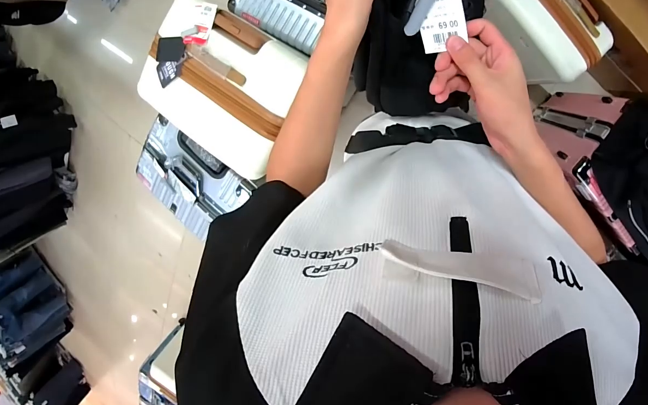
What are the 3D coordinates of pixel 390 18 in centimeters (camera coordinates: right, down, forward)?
(5.9, -17.8, 28.5)

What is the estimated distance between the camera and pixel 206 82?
29.61 inches

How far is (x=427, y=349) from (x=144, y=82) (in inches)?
39.49

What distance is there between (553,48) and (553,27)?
0.064 m

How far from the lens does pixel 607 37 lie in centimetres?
63.4

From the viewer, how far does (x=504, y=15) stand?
77.6 cm

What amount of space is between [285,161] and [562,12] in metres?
0.906

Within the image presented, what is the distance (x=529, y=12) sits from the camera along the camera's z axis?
68.7 centimetres

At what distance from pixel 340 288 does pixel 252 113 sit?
0.622 m

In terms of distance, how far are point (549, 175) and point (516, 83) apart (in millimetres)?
95

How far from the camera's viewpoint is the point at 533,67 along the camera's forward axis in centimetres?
83.2

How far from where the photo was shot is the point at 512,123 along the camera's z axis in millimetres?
254

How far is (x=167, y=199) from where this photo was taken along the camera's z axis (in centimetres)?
103.4

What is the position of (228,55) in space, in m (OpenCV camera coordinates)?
(-0.236, -0.337, 0.712)

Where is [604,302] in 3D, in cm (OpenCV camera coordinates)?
(20.6, 8.1, 17.9)

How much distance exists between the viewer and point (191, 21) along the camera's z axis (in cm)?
71.0

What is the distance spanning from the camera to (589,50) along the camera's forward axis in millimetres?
663
